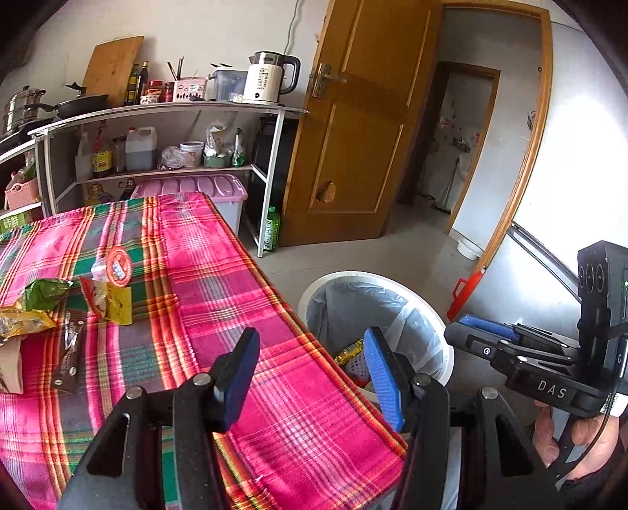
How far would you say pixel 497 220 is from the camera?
69.10 inches

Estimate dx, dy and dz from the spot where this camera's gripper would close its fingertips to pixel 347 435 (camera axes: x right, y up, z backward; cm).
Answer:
(2.9, -9.0, -2.0)

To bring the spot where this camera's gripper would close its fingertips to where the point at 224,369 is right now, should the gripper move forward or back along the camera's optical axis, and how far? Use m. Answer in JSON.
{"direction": "back", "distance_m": 0.049}

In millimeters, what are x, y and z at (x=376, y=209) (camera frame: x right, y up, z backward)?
(433, 394, -1498)

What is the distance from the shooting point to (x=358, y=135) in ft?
3.60

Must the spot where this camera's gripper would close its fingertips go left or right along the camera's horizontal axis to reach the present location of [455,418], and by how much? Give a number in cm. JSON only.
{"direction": "right", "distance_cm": 5.0}

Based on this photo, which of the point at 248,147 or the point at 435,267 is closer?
the point at 248,147

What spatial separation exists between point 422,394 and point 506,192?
247.5cm

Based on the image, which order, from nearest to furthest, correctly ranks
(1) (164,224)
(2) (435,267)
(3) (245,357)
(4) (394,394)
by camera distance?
(4) (394,394)
(3) (245,357)
(1) (164,224)
(2) (435,267)

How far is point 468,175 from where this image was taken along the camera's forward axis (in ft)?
6.20

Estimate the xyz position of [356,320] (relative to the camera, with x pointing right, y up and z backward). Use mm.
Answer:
(86, -93, -436)

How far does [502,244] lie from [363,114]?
3.043ft

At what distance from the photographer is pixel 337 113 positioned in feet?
3.17

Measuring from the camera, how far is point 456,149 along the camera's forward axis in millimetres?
2740

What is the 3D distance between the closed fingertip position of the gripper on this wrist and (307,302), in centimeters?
19.5

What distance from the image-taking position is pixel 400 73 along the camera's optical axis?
93.1 cm

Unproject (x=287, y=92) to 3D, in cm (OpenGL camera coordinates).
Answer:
(-8.8, 69.6, -75.9)

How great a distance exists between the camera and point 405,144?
1.27 meters

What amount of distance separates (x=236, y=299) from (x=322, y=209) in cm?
111.2

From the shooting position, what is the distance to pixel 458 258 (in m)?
1.84

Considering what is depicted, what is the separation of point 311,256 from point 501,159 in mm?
2033

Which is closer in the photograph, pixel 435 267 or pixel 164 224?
pixel 164 224

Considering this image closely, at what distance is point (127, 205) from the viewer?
35.6cm

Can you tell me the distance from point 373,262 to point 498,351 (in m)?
1.33

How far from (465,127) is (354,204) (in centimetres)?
277.1

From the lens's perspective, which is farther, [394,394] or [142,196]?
[142,196]

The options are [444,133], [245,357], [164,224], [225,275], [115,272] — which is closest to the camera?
[245,357]
